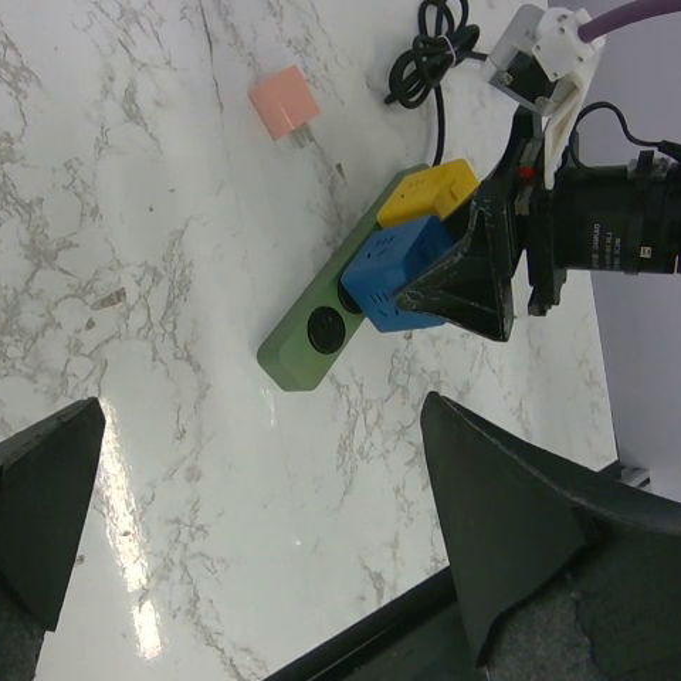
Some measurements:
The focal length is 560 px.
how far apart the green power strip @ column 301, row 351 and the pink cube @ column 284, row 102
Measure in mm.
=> 191 millimetres
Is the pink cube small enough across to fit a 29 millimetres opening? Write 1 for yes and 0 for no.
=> 0
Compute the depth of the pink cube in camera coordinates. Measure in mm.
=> 425 millimetres
